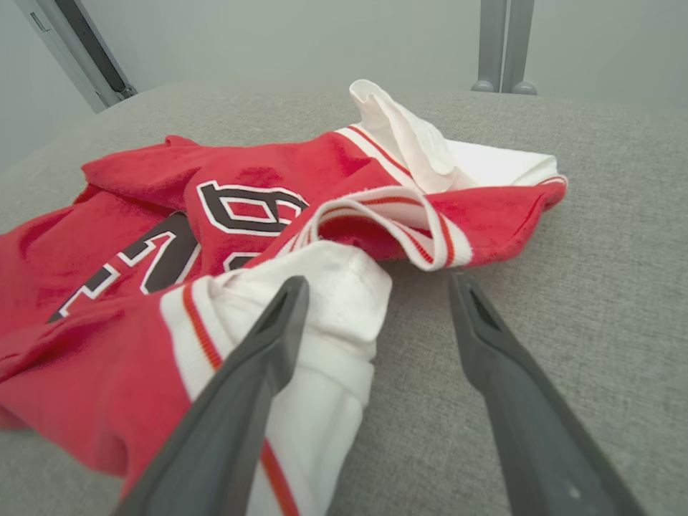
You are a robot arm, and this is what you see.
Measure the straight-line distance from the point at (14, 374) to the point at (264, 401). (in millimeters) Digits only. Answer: 128
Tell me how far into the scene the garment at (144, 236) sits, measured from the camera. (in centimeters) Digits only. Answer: 19
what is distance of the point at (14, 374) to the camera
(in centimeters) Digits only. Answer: 14
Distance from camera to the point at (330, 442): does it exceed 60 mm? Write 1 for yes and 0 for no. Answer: 1
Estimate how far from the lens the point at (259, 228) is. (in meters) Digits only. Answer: 0.16
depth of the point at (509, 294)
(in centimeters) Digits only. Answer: 14
